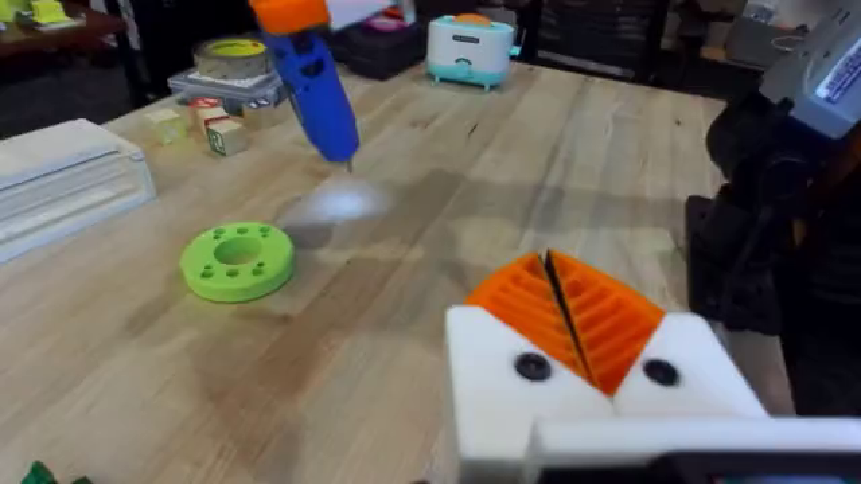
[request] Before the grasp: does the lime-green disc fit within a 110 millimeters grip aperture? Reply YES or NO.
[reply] YES
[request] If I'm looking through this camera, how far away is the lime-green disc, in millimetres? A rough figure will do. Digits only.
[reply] 421
